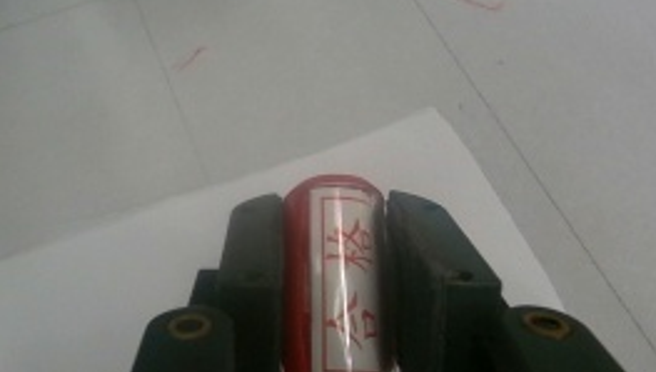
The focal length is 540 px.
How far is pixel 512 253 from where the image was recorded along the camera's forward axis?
157mm

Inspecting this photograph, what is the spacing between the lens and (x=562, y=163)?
0.561 ft

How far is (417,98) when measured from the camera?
180 mm

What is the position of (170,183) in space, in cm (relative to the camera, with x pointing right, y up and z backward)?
(-4.8, 0.1, -16.2)

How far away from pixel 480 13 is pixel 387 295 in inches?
5.49

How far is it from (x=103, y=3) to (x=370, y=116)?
0.346ft

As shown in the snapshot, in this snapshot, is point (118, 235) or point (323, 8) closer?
point (118, 235)

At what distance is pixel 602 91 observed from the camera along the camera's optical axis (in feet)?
0.60

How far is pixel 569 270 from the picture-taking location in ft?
0.51

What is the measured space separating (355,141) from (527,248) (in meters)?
0.06

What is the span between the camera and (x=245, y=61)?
0.602 ft

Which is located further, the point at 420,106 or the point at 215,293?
the point at 420,106

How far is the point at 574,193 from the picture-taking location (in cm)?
16.7

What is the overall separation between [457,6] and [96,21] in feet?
0.42

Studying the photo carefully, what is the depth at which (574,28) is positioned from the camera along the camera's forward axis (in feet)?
0.64

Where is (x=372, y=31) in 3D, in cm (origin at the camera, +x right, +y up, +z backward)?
(1.5, 5.3, -19.1)

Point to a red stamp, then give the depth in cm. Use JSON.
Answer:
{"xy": [332, 295], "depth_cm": 8.6}
